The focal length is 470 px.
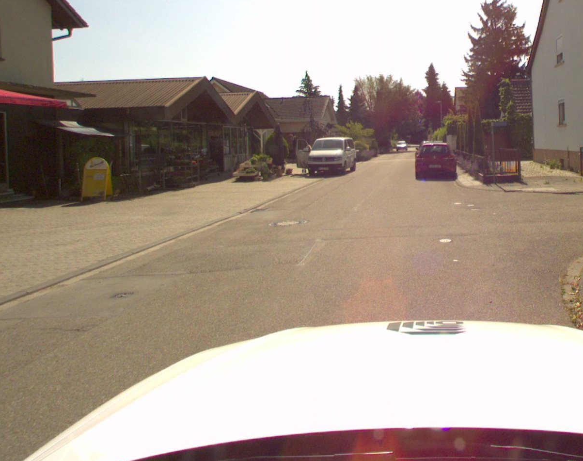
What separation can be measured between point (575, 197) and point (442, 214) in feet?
13.9

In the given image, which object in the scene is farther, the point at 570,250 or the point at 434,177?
the point at 434,177

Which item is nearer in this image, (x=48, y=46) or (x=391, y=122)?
(x=48, y=46)

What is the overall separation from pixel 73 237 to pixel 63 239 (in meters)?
0.26

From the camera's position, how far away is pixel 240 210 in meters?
13.3

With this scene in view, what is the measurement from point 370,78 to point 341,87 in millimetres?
9386

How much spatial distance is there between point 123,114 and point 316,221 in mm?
12645

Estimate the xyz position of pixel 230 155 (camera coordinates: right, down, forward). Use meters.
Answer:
(-3.17, -4.30, 28.51)

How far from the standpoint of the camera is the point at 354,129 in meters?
51.0

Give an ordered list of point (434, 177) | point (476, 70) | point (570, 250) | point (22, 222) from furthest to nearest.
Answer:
point (476, 70)
point (434, 177)
point (22, 222)
point (570, 250)

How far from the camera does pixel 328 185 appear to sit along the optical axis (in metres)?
18.5

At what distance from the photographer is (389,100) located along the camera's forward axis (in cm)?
6488

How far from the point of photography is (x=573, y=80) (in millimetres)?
15952

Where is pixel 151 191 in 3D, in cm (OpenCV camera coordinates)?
(-498, -160, 1993)

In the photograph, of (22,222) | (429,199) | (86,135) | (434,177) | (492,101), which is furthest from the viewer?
(492,101)

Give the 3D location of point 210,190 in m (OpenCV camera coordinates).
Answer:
(-2.81, -1.58, 19.32)

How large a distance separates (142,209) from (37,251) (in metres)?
5.09

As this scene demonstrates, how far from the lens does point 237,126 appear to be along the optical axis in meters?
29.2

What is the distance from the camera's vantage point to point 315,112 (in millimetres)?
40324

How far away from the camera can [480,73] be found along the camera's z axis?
51579mm

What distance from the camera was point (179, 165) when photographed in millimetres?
20737

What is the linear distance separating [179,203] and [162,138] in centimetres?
773

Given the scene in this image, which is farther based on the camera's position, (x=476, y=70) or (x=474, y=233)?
(x=476, y=70)
